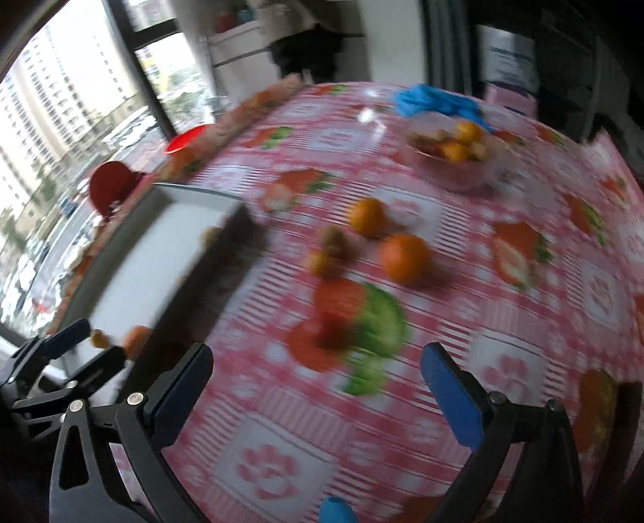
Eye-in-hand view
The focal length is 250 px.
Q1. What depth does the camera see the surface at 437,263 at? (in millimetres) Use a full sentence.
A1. From where the picture was taken, the surface at 437,263 is about 184 mm away.

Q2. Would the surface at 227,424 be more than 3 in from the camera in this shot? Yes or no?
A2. yes

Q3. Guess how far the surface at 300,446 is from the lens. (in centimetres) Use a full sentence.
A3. The distance between the lens and the surface at 300,446 is 13.4 cm.

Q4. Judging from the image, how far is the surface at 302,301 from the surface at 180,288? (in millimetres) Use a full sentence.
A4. A string stretched from the surface at 302,301 to the surface at 180,288 would measure 105 mm.

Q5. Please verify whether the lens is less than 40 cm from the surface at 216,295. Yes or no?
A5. yes

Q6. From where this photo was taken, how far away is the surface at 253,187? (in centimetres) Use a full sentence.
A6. From the viewpoint of this photo, the surface at 253,187 is 28.9 cm away.

